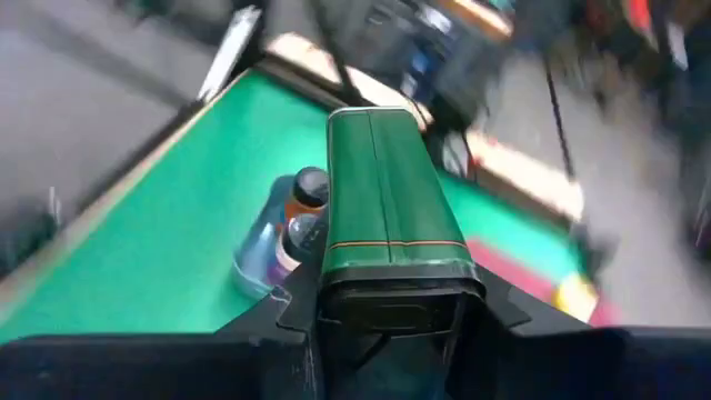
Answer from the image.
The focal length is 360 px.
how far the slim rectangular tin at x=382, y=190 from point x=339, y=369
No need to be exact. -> Best guess: 4 cm.
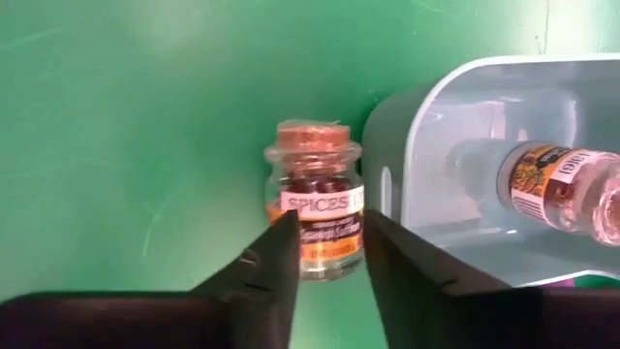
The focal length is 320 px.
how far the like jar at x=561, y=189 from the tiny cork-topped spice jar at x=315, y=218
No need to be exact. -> Best guess: 12 cm.
